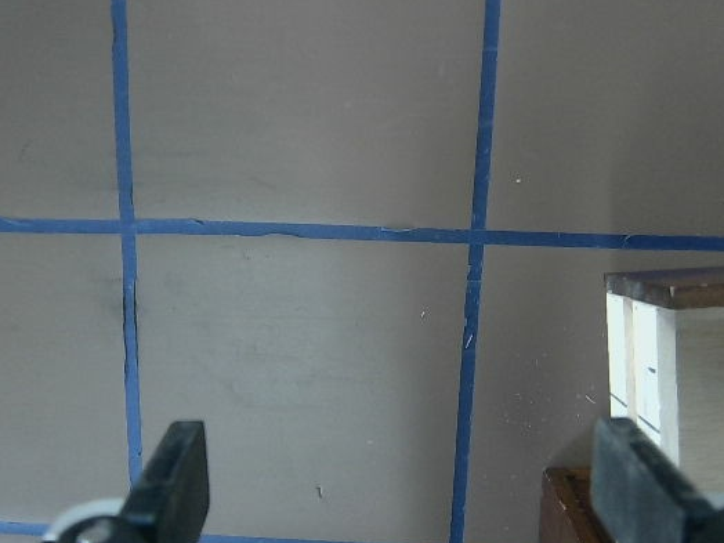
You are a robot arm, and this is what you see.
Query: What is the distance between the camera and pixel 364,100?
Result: 16.6 inches.
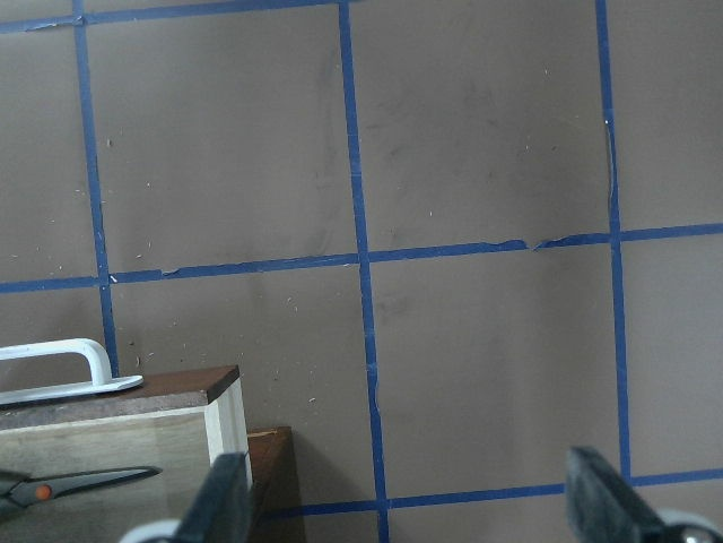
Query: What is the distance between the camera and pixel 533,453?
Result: 20.0 inches.
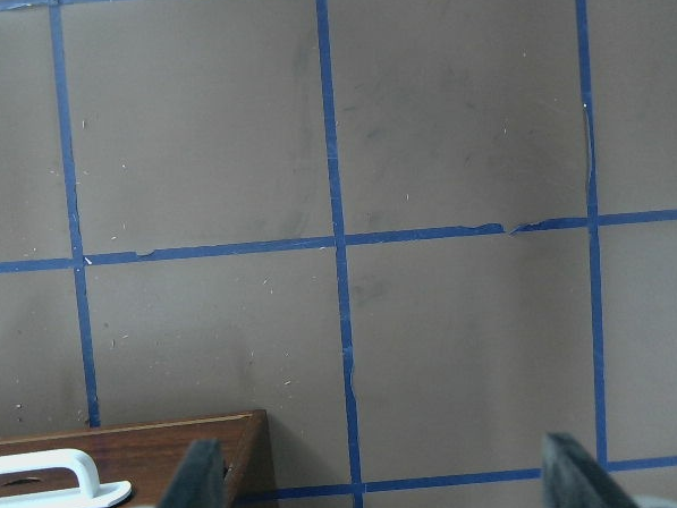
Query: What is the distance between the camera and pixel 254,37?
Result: 19.0 inches.
